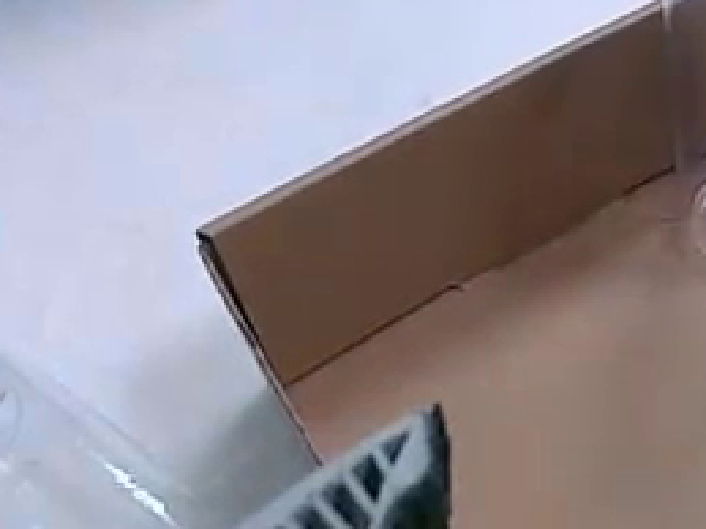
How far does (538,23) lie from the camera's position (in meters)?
0.386

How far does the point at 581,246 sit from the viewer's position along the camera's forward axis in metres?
0.314

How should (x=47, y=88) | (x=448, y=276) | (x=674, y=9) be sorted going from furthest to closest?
(x=47, y=88) > (x=448, y=276) > (x=674, y=9)

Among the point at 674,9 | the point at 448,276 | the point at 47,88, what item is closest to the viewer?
the point at 674,9

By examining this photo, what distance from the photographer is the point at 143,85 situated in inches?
16.12

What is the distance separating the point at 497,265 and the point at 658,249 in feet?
0.136

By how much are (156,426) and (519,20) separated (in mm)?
174

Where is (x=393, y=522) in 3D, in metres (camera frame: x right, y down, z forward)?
(0.004, 0.023, 0.110)

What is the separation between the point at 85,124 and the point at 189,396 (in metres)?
0.125

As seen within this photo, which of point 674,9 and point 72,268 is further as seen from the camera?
point 72,268

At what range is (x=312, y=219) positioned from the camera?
28.0cm

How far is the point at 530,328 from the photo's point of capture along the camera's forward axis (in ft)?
0.981

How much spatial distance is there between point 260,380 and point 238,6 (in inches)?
6.59

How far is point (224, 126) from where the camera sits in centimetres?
38.4

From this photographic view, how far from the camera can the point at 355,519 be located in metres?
0.112

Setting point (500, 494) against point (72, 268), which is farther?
point (72, 268)

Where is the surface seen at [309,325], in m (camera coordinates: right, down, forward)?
(-0.010, 0.015, 0.300)

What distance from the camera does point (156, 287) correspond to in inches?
13.46

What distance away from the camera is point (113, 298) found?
0.343 m

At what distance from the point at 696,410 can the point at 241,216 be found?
11.0cm

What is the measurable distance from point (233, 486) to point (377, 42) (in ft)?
0.548

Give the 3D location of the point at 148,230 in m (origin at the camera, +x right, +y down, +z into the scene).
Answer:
(-0.057, -0.010, 0.359)
